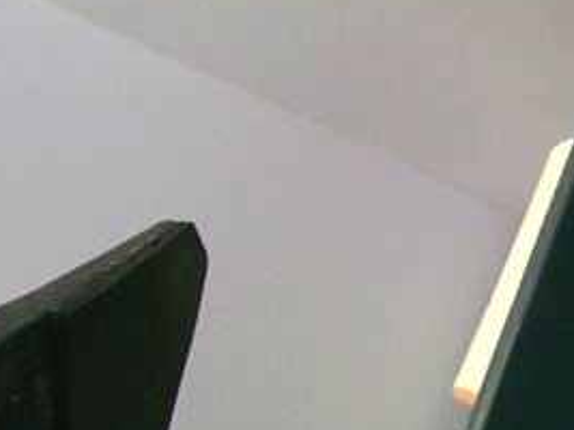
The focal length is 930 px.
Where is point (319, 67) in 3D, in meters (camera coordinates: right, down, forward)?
(0.032, -0.139, 0.892)

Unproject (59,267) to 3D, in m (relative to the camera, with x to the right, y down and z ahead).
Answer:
(-0.216, 0.049, 1.012)

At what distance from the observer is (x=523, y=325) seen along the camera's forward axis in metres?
0.317

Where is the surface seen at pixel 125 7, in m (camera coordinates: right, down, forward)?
(-0.151, -0.203, 0.949)

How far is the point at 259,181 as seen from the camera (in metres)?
1.065

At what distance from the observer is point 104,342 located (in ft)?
0.399

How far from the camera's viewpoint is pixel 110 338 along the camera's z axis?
0.123 meters

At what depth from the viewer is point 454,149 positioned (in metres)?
0.968

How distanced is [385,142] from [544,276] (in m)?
0.733

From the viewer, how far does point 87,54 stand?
1.035 metres

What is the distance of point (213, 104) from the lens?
1.062 m

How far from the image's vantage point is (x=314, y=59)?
2.881 feet

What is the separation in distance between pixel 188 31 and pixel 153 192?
0.612ft

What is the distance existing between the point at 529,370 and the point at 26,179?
2.545 feet

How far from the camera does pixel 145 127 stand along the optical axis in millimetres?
1043
